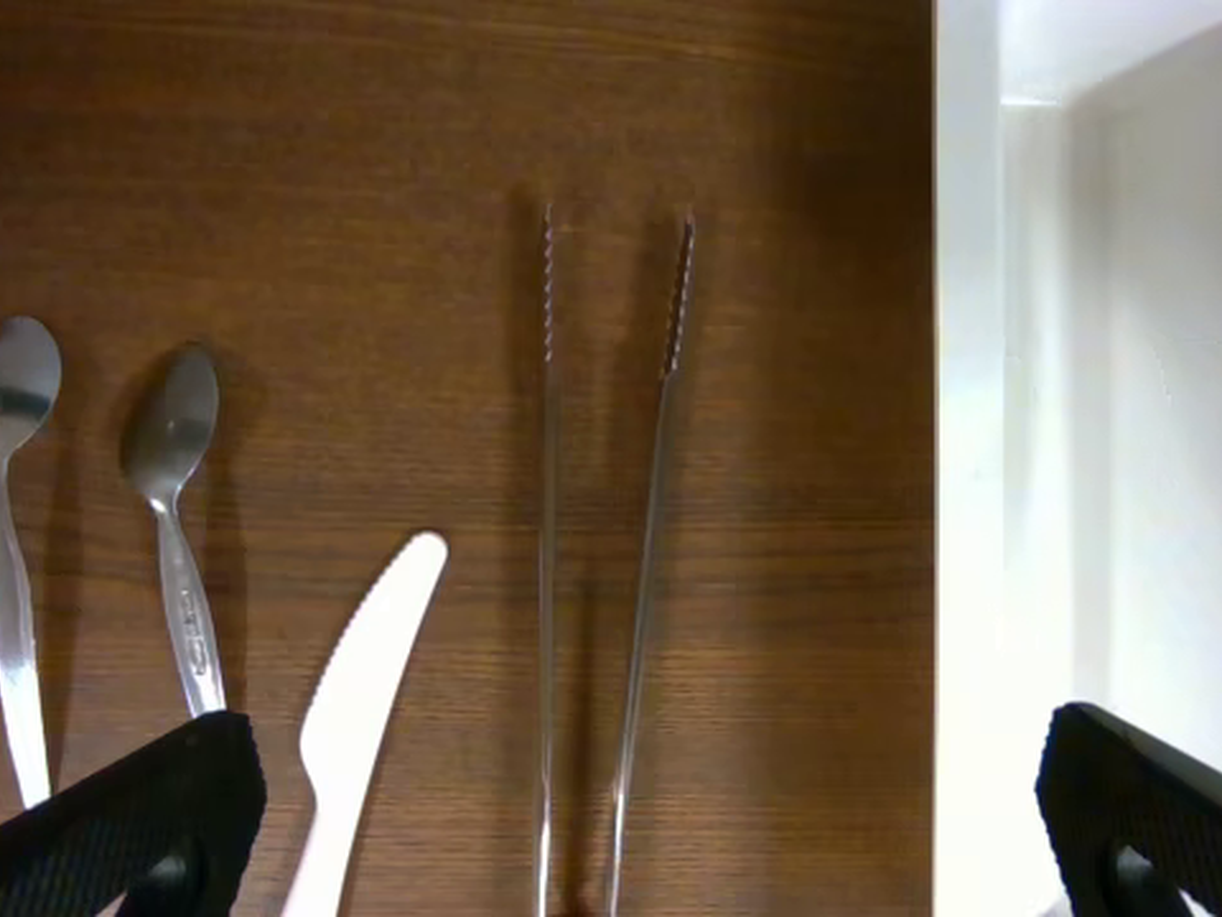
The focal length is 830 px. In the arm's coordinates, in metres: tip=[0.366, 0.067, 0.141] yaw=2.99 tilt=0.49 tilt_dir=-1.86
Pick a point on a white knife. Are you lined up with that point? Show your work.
White knife: at (352, 704)
Spot straight below the gripper: (615, 590)
Error right in the image ~ -0.076 m
Error up in the image ~ -0.033 m
Image right, in the arm's axes = (cos(yaw), sin(yaw)) = (cos(2.99), sin(2.99)) = (-0.989, 0.151)
Image up, in the arm's axes = (-sin(yaw), cos(yaw)) = (-0.151, -0.989)
Move = error right * image right + error up * image up = -0.076 * (-0.989, 0.151) + (-0.033) * (-0.151, -0.989) = (0.080, 0.021) m
New position = tip + move = (0.366, 0.067) + (0.080, 0.021) = (0.446, 0.088) m
Length of the move = sqrt(0.080**2 + 0.021**2) = 0.083 m
Lined up (within 0.02 m)? 0.083 >= 0.02, so no
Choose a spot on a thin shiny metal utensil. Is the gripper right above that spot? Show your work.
Thin shiny metal utensil: at (686, 263)
Spot straight below the gripper: (615, 590)
Error right in the image ~ 0.021 m
Error up in the image ~ 0.097 m
Image right, in the arm's axes = (cos(yaw), sin(yaw)) = (cos(2.99), sin(2.99)) = (-0.989, 0.151)
Image up, in the arm's axes = (-sin(yaw), cos(yaw)) = (-0.151, -0.989)
Move = error right * image right + error up * image up = 0.021 * (-0.989, 0.151) + 0.097 * (-0.151, -0.989) = (-0.035, -0.093) m
New position = tip + move = (0.366, 0.067) + (-0.035, -0.093) = (0.331, -0.026) m
Length of the move = sqrt((-0.035)**2 + (-0.093)**2) = 0.099 m
Lined up (within 0.02 m)? 0.099 >= 0.02, so no
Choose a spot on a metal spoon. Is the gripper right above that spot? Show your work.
Metal spoon: at (6, 390)
Spot straight below the gripper: (615, 590)
Error right in the image ~ -0.171 m
Error up in the image ~ 0.056 m
Image right, in the arm's axes = (cos(yaw), sin(yaw)) = (cos(2.99), sin(2.99)) = (-0.989, 0.151)
Image up, in the arm's axes = (-sin(yaw), cos(yaw)) = (-0.151, -0.989)
Move = error right * image right + error up * image up = -0.171 * (-0.989, 0.151) + 0.056 * (-0.151, -0.989) = (0.161, -0.081) m
New position = tip + move = (0.366, 0.067) + (0.161, -0.081) = (0.527, -0.014) m
Length of the move = sqrt(0.161**2 + (-0.081)**2) = 0.180 m
Lined up (within 0.02 m)? 0.180 >= 0.02, so no
